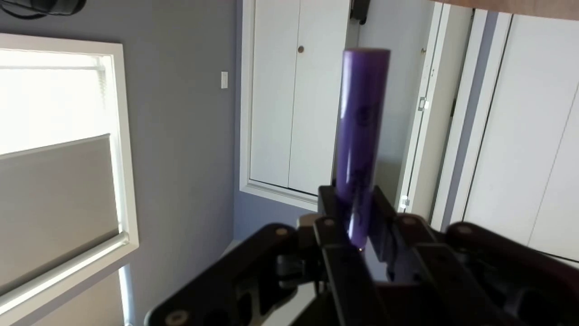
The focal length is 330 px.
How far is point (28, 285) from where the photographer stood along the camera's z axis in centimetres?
141.9

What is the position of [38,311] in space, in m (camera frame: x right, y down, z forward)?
(-1.049, 0.608, 1.376)

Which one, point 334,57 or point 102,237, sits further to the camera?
point 334,57

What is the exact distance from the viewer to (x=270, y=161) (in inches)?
101.53

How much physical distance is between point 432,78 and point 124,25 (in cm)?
157.9

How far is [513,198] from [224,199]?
1.953 metres

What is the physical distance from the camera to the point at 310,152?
2430 millimetres

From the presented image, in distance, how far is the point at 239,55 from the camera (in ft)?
8.078

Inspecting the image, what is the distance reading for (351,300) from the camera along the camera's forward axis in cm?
7.7

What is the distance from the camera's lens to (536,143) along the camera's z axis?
73.20 inches

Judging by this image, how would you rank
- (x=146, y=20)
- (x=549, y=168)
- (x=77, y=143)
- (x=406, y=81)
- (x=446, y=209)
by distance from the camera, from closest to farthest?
(x=77, y=143)
(x=146, y=20)
(x=549, y=168)
(x=446, y=209)
(x=406, y=81)

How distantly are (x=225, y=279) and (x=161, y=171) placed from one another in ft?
6.610

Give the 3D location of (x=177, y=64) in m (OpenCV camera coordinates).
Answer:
(-0.669, -0.585, 1.947)

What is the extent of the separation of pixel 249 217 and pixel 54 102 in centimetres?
163.0

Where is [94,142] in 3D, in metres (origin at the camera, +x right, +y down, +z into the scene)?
(-0.945, -0.106, 1.595)

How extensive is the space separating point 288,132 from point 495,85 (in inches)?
52.55

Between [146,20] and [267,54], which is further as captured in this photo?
[267,54]

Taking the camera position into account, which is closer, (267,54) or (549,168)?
(549,168)

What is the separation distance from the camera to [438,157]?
203.0 centimetres

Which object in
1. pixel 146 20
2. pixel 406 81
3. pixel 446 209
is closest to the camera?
pixel 146 20

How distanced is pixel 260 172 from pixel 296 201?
0.381 meters

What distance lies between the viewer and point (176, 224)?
7.084ft

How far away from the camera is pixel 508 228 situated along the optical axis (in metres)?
2.000
